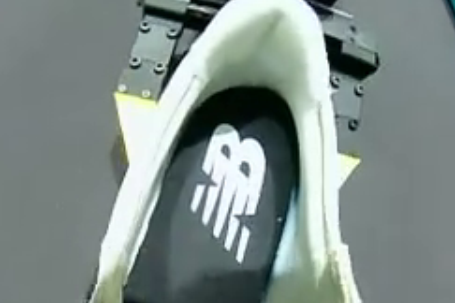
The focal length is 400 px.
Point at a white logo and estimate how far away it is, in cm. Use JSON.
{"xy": [233, 163], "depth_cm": 17.7}
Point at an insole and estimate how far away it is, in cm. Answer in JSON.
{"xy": [195, 285], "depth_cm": 16.5}
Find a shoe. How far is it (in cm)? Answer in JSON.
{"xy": [221, 253], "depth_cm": 16.9}
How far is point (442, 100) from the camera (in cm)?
27.6
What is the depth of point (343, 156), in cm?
18.2
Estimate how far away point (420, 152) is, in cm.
25.1
